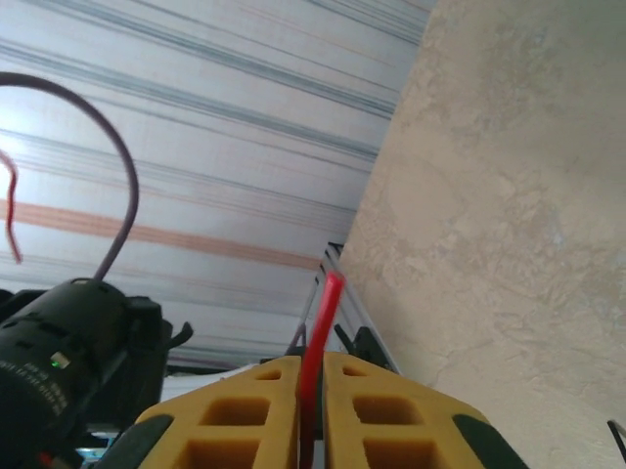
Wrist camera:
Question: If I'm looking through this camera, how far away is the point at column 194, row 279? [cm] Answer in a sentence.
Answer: The estimated depth of the point at column 194, row 279 from the camera is 68.9 cm.

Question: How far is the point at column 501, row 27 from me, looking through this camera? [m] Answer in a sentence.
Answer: The distance between the lens and the point at column 501, row 27 is 0.379 m.

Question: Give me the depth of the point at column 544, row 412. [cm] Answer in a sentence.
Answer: The camera sees the point at column 544, row 412 at a depth of 26.8 cm.

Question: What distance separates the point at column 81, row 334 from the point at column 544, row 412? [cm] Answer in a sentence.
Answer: The distance from the point at column 81, row 334 to the point at column 544, row 412 is 29.6 cm.

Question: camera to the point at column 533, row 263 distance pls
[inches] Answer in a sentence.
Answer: The distance between the lens and the point at column 533, row 263 is 11.7 in.

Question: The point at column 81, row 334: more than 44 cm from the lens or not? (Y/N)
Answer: N

